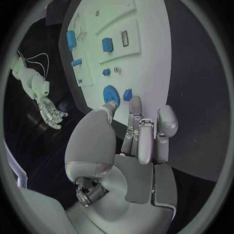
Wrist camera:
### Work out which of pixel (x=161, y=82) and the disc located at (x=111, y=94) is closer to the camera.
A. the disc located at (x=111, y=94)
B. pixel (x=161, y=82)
B

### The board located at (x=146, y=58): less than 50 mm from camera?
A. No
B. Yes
A

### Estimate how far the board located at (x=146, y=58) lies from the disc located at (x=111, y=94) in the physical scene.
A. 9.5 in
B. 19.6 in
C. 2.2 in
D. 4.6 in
D

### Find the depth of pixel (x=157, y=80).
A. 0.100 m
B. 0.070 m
A

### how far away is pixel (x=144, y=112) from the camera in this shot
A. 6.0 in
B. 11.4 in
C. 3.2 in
A

